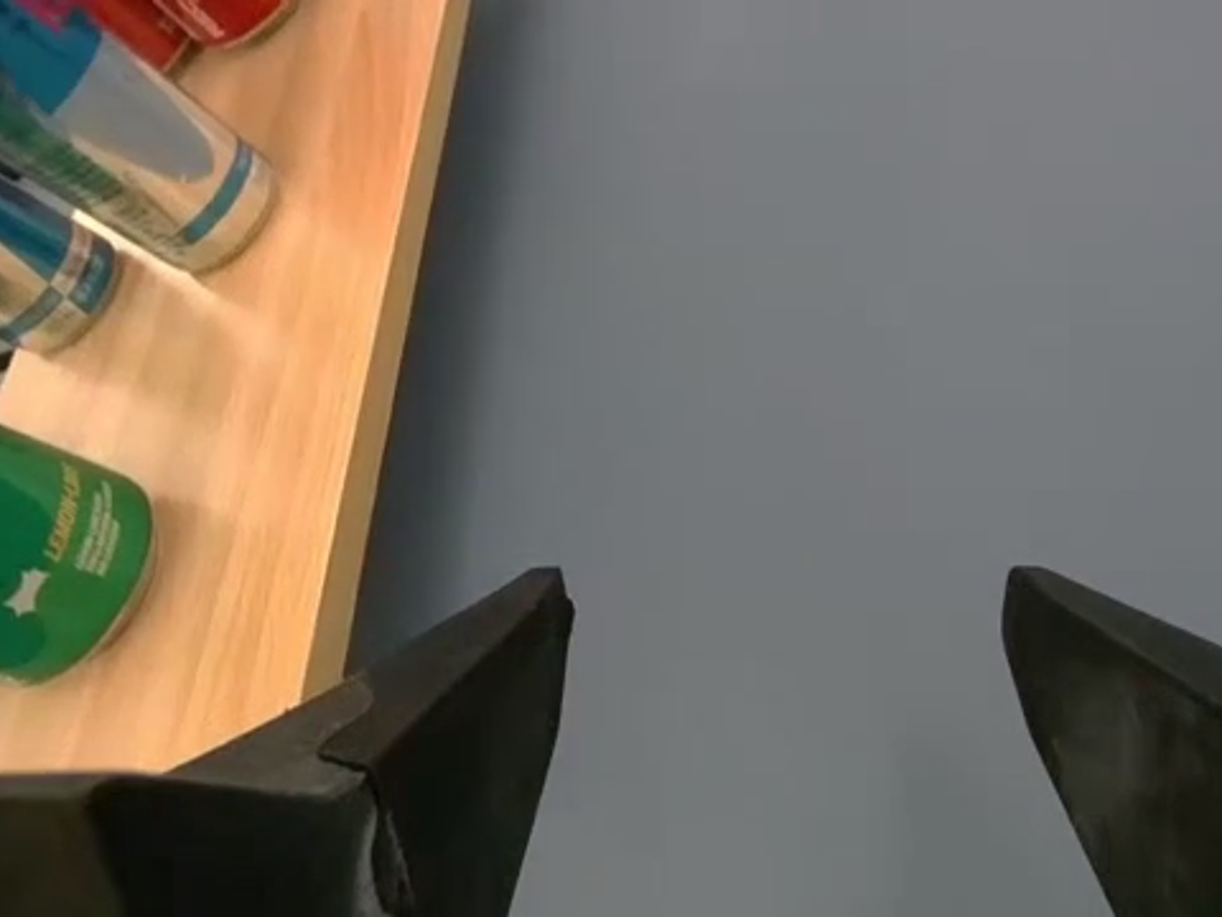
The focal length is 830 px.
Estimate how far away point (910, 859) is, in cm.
17.4
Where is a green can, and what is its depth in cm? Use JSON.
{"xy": [21, 526], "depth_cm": 20.9}
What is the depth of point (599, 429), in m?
0.26
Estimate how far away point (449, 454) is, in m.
0.28
